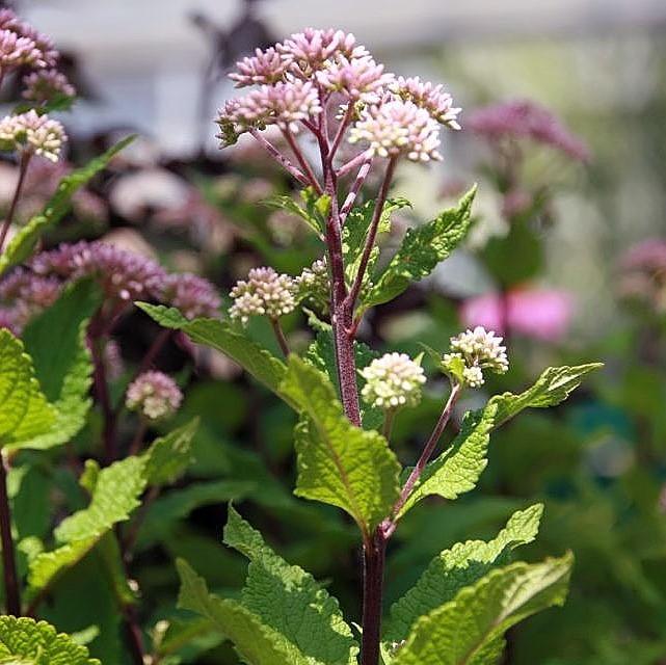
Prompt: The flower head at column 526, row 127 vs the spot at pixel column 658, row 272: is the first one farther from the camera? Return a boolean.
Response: False

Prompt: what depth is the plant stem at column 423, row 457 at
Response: About 56 cm

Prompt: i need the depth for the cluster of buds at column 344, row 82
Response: About 55 cm

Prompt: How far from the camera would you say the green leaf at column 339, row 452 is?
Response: About 54 cm

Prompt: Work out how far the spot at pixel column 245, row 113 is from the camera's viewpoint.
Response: About 55 cm

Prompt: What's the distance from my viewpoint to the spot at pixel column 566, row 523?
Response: About 98 cm

